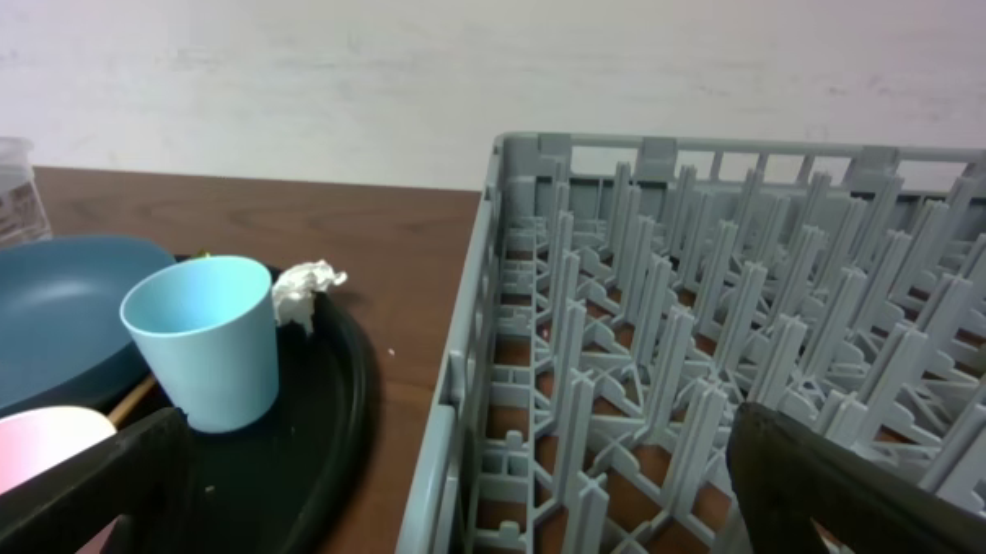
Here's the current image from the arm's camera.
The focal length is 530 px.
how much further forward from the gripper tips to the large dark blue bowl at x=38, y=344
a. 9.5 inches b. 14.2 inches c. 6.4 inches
a. 9.5 inches
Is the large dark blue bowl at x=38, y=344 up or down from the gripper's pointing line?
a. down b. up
a. down
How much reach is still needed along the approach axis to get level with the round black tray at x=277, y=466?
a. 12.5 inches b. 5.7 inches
b. 5.7 inches
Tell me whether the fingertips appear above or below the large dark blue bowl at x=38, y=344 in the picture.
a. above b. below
b. below
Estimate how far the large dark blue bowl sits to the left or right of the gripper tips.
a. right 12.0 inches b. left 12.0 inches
b. left 12.0 inches
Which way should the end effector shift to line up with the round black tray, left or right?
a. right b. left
b. left
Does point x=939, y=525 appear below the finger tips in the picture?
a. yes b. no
a. yes
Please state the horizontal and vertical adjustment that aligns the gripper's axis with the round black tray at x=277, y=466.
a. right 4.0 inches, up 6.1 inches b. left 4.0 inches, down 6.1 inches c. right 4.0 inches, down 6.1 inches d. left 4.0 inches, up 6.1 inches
b. left 4.0 inches, down 6.1 inches
